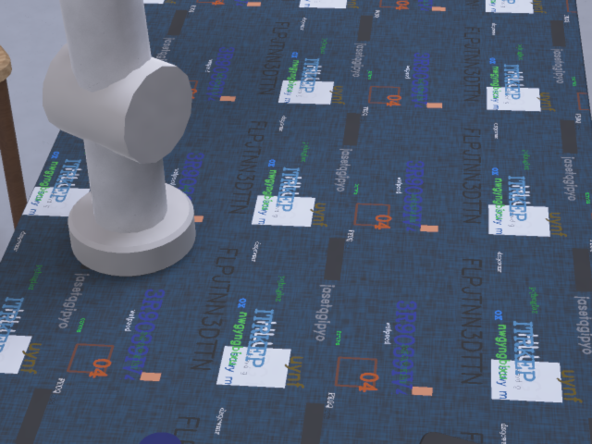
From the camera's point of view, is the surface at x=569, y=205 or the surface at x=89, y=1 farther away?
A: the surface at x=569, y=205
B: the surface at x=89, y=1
A
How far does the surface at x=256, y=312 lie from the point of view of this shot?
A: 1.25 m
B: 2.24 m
A
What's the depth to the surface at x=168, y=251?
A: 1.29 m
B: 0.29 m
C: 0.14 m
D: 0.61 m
A
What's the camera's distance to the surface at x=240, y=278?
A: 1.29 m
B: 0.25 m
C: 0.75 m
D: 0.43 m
A
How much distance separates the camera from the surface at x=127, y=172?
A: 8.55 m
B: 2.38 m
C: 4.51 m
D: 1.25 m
D
